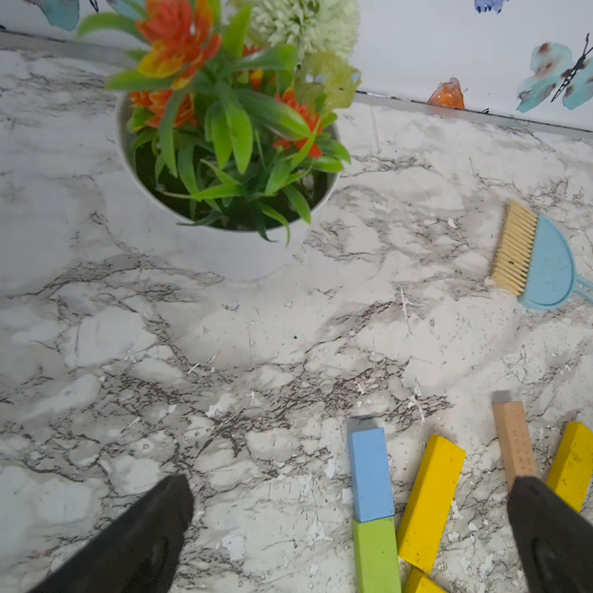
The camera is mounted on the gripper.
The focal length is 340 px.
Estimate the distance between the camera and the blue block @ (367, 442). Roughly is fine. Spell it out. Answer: twenty-seven centimetres
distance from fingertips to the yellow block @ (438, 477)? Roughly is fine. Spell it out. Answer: twenty-one centimetres
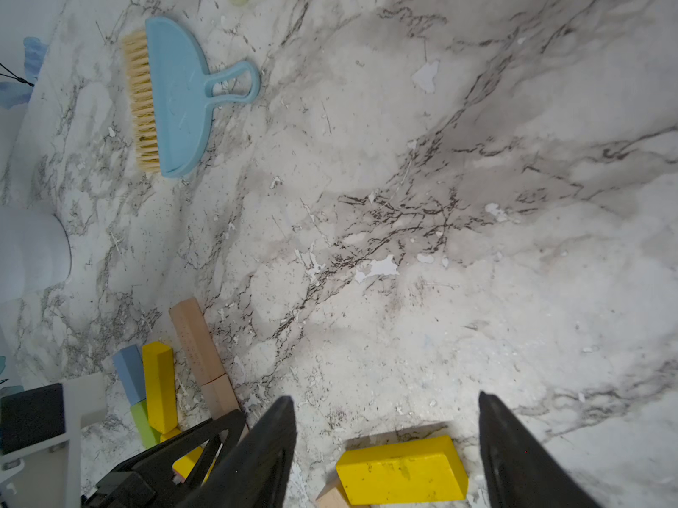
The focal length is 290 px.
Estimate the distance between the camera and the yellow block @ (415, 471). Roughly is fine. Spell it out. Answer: eighteen centimetres
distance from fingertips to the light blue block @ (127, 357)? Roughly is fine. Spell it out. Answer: thirty-eight centimetres
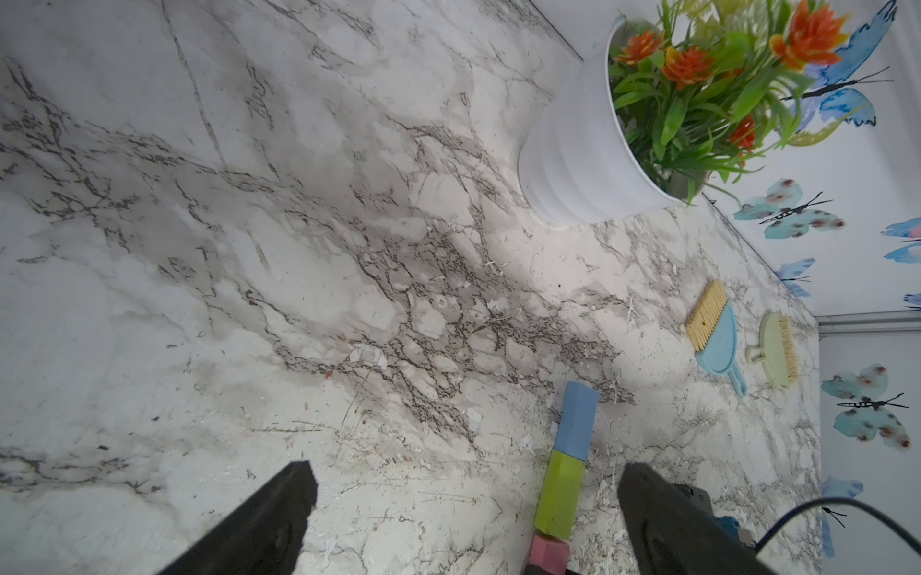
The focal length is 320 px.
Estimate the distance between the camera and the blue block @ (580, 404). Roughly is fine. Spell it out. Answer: thirty centimetres
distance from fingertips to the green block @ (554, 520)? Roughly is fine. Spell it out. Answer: twenty-two centimetres
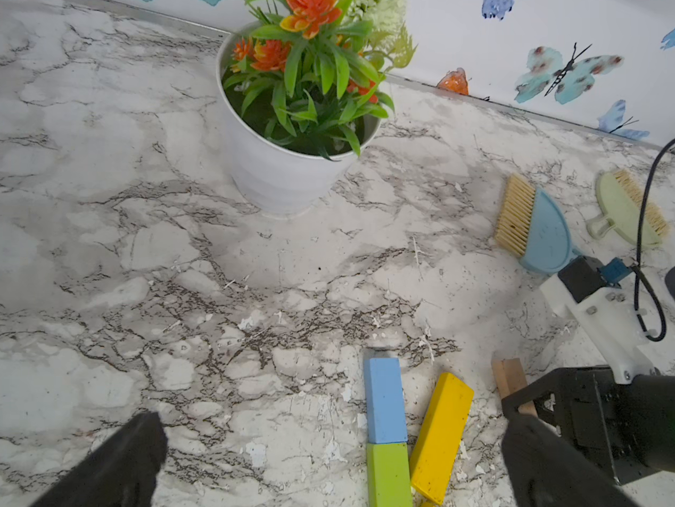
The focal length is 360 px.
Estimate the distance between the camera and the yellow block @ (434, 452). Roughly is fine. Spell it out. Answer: twenty-nine centimetres
